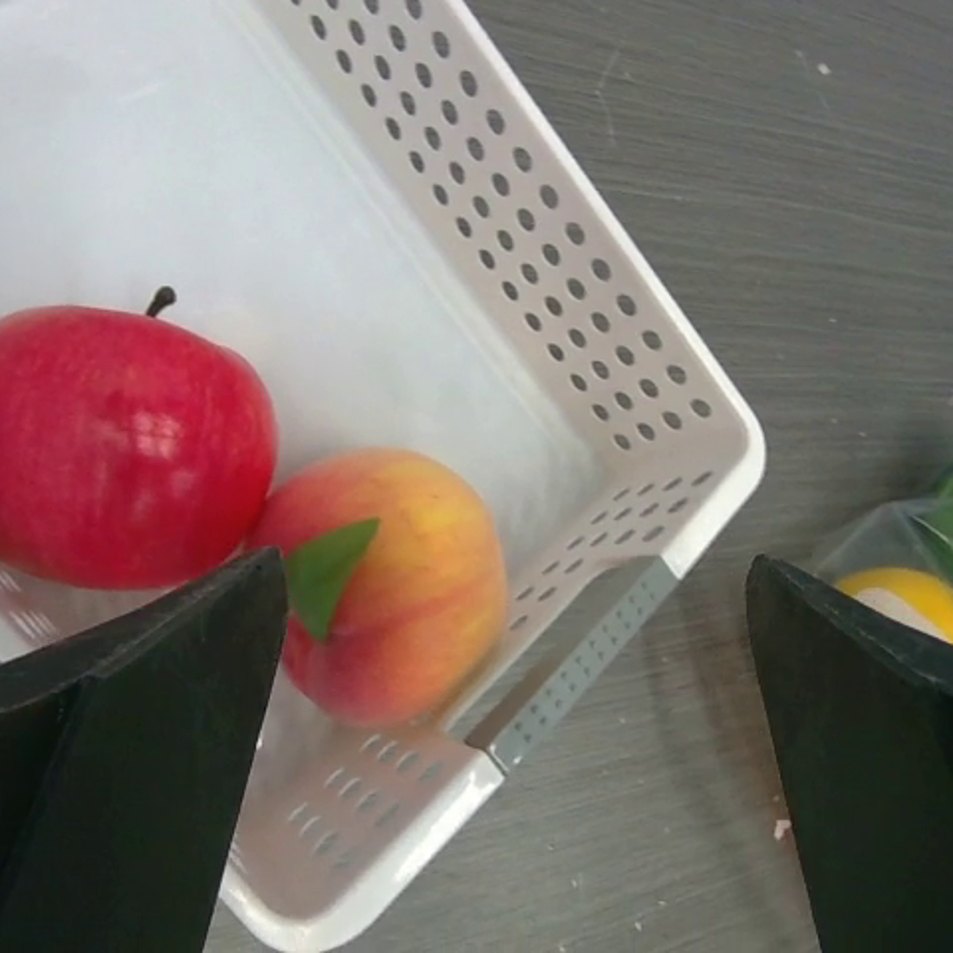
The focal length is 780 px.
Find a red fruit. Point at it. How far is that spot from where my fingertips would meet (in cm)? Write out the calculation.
Where the fingertips would meet: at (514, 568), depth: about 14.9 cm
Red fruit: at (110, 437), depth: about 18.4 cm
Forward = object depth - fingertip depth = 18.4 - 14.9 = 3.5 cm
Right of the fingertips: about -9.7 cm
Down from the fingertips: about -2.7 cm
Straight-line distance = sqrt(forward^2 + right^2 + down^2) = sqrt(3.5^2 + (-9.7)^2 + (-2.7)^2) = 10.7 cm
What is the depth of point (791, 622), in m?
0.124
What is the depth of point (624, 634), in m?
0.227
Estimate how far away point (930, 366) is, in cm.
45.5
